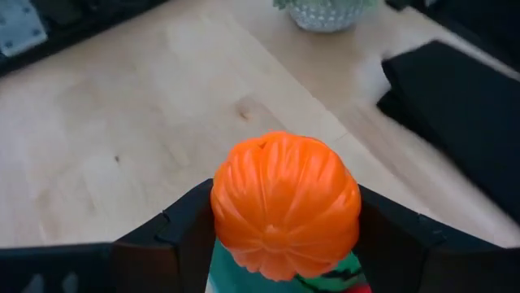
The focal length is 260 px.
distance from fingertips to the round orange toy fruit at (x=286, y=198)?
Something like 4 cm.
